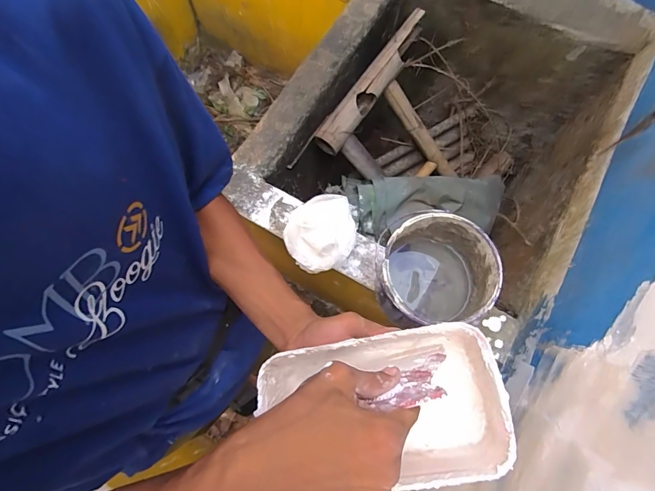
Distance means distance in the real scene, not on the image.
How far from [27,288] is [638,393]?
1.779 feet

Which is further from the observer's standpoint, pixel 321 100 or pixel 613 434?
pixel 321 100

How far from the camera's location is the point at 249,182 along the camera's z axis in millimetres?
845

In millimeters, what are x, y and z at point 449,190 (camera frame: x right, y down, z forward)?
(354, -159, 1086)

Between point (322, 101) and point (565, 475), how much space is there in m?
0.87

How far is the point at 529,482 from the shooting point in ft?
1.57

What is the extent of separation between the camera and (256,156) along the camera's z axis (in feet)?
2.89

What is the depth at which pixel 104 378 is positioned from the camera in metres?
0.31

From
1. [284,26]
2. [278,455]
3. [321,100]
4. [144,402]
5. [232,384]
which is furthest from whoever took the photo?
[284,26]

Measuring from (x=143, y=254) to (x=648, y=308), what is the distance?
1.818ft

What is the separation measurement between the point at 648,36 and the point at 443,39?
504 mm

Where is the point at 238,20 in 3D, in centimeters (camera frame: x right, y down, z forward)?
(-35.8, -90.8, 151.2)

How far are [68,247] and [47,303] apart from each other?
0.125 feet

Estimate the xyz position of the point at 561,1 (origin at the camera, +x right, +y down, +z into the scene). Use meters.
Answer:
(0.573, -0.599, 0.922)

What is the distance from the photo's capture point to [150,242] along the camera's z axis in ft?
1.05

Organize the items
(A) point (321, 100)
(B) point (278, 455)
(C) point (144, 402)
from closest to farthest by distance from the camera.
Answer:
(B) point (278, 455)
(C) point (144, 402)
(A) point (321, 100)

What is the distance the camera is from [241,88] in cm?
177.3

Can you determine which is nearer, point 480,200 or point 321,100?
point 321,100

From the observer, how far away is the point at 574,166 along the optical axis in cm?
94.8

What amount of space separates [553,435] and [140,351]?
19.77 inches

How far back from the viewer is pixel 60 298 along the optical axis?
0.805 feet

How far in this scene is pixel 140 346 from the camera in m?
0.35

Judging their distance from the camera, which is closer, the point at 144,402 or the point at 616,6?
the point at 144,402
